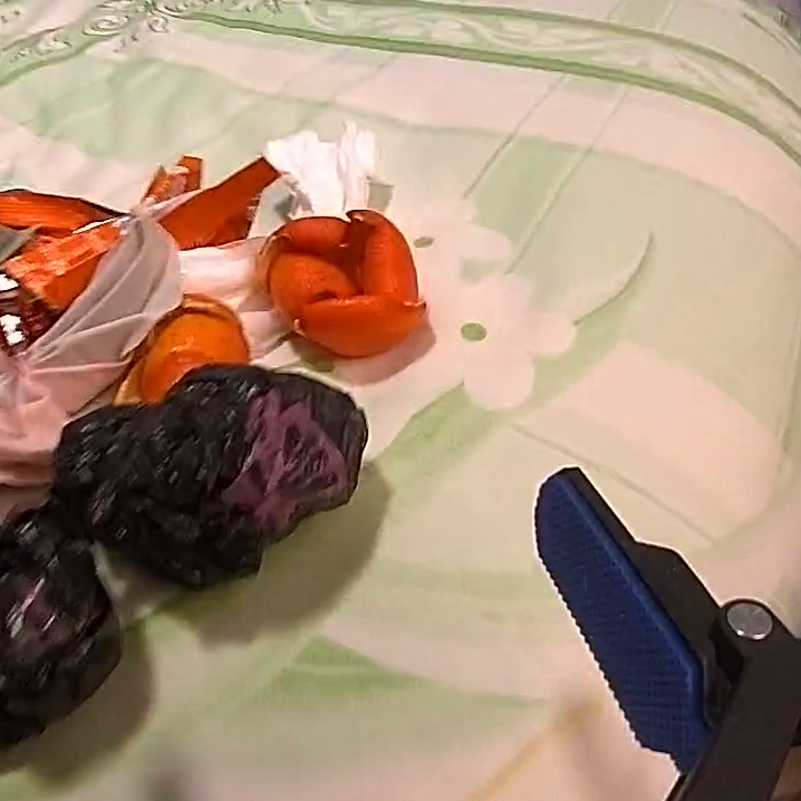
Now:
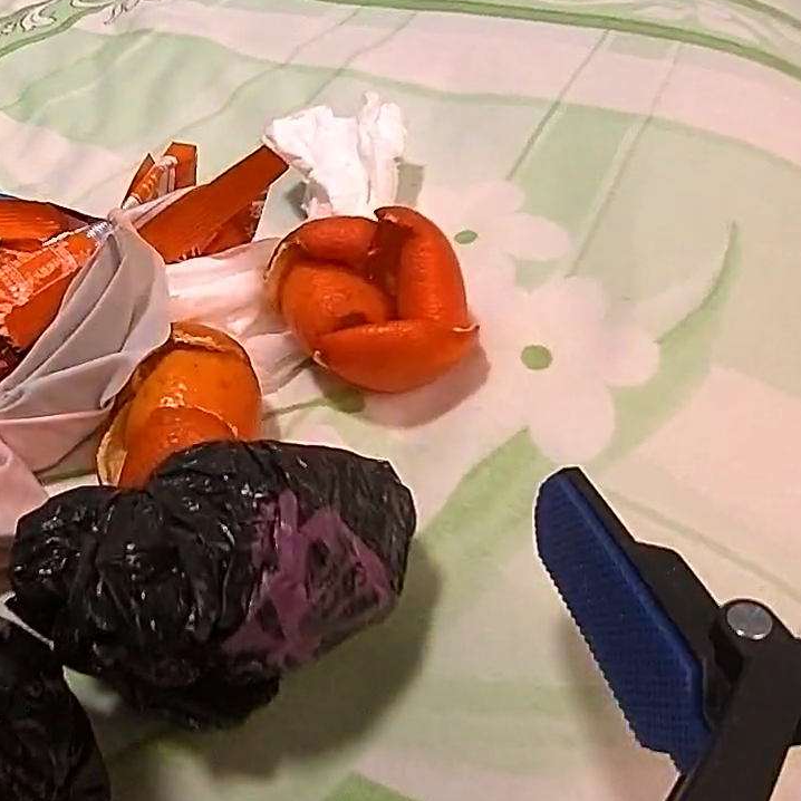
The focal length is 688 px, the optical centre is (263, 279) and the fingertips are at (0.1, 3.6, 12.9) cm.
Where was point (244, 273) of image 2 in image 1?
[240, 260]
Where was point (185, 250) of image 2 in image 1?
[193, 241]
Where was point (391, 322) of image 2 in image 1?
[355, 297]
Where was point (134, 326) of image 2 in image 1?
[152, 294]
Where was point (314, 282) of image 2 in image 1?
[295, 266]
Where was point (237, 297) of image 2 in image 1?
[234, 278]
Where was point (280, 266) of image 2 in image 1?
[269, 254]
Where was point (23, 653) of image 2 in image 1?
[63, 520]
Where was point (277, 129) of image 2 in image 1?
[271, 149]
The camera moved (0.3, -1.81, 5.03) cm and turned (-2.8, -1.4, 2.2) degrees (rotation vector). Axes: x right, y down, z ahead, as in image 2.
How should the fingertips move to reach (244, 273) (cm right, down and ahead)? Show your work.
In image 1: (240, 260)
Lens distortion: small
With the camera's turn undone = (240, 260) rotated by (2.8, 1.4, -2.2) degrees = (255, 227)
Disparity in y = 227 - 273 = -46 px
Pixels from centre = 227 - 279 = -52 px
Depth = (focal length × move down - pixels from centre × move ahead) / disparity = (688 × (-1.81) - (-52) × 5.03) / (-46) = (-1245.28 - (-261.56)) / (-46) = -983.72 / (-46) = 21.4 cm
Right of the camera = (x - centre x) × depth / focal length = (244 - 263) × 21.4 / 688 = -0.6 cm
Down from the camera = (y - centre y) × depth / focal length = (273 - 279) × 21.4 / 688 = -0.2 cm
From the fingertips = (right, down, depth) - fingertips = (-0.6, -0.2, 21.4) - (0.1, 3.6, 12.9) = (-0.7, -3.8, 8.5) cm
Would the fingertips close on that exact spot? no
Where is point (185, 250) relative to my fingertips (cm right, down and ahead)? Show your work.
In image 1: (193, 241)
Lens distortion: small
With the camera's turn undone = (193, 241) rotated by (2.8, 1.4, -2.2) degrees = (208, 210)
Disparity in y = 210 - 250 = -40 px
Pixels from centre = 210 - 279 = -69 px
Depth = (focal length × move down - pixels from centre × move ahead) / disparity = (688 × (-1.81) - (-69) × 5.03) / (-40) = (-1245.28 - (-347.07)) / (-40) = -898.21 / (-40) = 22.5 cm
Right of the camera = (x - centre x) × depth / focal length = (185 - 263) × 22.5 / 688 = -2.6 cm
Down from the camera = (y - centre y) × depth / focal length = (250 - 279) × 22.5 / 688 = -0.9 cm
From the fingertips = (right, down, depth) - fingertips = (-2.6, -0.9, 22.5) - (0.1, 3.6, 12.9) = (-2.7, -4.5, 9.6) cm
Would the fingertips close on that exact spot? no
